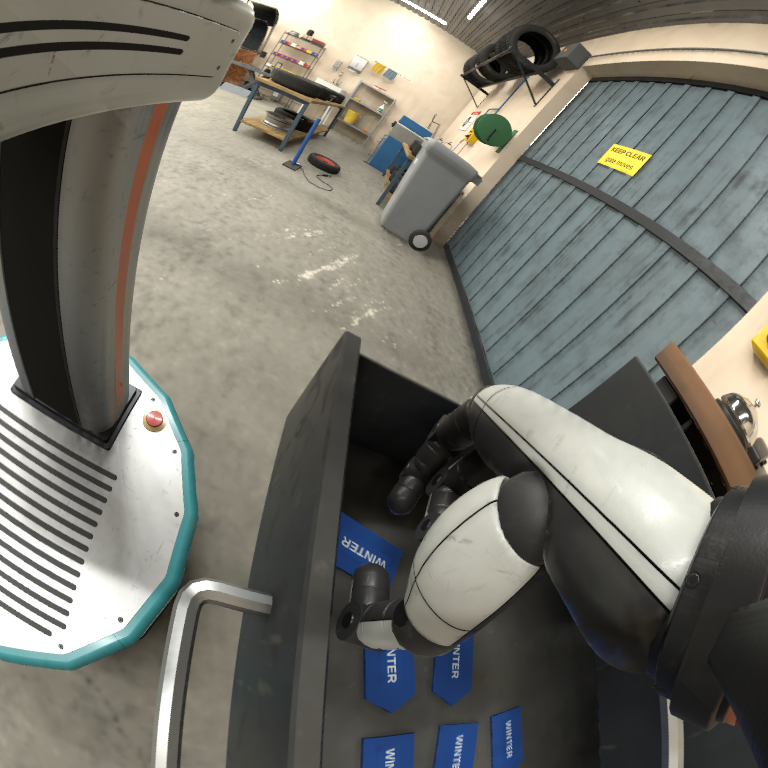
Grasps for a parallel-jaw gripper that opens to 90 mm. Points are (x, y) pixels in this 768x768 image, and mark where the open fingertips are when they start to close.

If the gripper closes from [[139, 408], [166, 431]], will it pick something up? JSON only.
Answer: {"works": false, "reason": "slips"}

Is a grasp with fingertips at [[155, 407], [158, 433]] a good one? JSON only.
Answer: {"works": true}

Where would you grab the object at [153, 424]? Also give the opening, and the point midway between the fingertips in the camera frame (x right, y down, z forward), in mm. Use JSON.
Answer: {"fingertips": [[154, 404], [154, 436]], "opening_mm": 67, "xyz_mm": [-417, 66, 521]}

